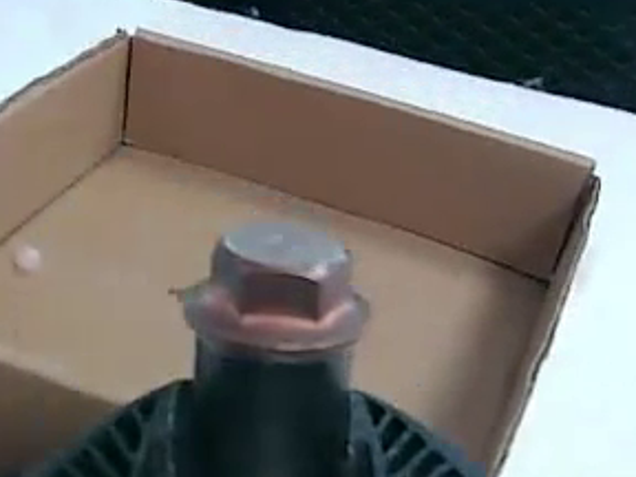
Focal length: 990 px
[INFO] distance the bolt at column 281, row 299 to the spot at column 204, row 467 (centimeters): 2.5
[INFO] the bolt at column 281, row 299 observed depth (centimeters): 11.5
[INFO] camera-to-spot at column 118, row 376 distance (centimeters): 25.4
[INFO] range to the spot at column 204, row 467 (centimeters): 12.4
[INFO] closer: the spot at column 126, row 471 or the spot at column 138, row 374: spot at column 126, row 471
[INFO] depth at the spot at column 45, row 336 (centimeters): 26.3
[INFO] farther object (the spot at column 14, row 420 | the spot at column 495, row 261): spot at column 495, row 261
